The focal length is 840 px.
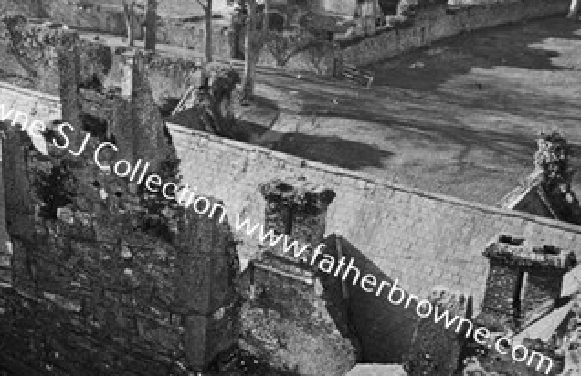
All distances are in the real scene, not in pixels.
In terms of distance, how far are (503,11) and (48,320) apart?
142 ft

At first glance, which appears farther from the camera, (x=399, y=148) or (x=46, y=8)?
(x=46, y=8)

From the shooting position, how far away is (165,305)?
584cm

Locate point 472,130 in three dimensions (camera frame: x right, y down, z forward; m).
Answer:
(6.03, -1.91, 28.63)

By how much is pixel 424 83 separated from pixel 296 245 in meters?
22.7

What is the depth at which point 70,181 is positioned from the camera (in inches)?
233

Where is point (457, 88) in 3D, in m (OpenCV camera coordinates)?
(6.60, -3.95, 34.09)

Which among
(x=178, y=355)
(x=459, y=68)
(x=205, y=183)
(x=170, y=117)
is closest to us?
(x=178, y=355)

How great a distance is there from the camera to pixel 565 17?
49639mm

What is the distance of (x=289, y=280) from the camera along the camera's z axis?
43.7 feet

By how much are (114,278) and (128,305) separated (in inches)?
8.9

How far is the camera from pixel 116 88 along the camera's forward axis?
5.73 m

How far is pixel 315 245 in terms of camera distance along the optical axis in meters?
13.1

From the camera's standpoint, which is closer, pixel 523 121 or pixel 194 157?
pixel 194 157

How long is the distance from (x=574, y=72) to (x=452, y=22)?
7.08m

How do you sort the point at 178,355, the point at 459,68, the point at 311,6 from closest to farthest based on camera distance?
1. the point at 178,355
2. the point at 459,68
3. the point at 311,6

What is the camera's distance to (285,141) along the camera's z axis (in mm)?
26028

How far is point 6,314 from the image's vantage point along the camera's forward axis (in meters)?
6.69

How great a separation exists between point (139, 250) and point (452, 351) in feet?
7.37

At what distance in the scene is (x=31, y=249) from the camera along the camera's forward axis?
633 centimetres

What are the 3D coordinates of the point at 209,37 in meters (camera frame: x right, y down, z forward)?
(-3.09, -5.69, 31.68)

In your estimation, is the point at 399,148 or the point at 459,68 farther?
the point at 459,68

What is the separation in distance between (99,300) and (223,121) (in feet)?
53.5
